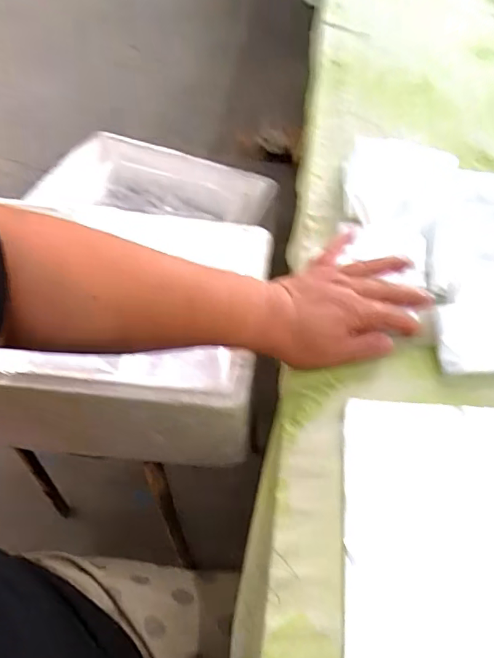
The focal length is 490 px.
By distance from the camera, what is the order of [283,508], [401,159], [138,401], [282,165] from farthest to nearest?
[282,165] → [401,159] → [138,401] → [283,508]

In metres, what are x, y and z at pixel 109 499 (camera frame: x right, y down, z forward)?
(-0.287, 0.361, 1.033)

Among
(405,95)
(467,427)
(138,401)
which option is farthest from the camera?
(405,95)

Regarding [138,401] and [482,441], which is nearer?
[482,441]

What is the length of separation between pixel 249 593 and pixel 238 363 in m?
0.225

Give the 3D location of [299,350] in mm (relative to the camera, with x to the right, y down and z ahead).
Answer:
(46, 19, 417)

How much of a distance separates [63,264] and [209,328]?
4.51 inches

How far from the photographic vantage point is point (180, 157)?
1386 mm

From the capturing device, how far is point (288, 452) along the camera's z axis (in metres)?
0.396

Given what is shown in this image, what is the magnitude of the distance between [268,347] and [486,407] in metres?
0.198

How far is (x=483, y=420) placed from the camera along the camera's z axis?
0.402 metres

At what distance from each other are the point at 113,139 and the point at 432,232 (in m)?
1.127

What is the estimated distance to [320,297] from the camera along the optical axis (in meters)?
0.433

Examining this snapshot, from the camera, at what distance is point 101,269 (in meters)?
0.380

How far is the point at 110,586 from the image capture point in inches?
16.25

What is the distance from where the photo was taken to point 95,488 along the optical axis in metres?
1.023

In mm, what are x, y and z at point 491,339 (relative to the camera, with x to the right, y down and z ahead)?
(236, 10, 455)

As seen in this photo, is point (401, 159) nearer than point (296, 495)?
No

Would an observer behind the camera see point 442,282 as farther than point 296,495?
Yes

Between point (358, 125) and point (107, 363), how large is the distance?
540 mm

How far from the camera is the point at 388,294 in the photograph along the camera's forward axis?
0.456 m

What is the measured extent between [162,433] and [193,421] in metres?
0.053

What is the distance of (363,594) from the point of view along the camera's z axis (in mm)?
323
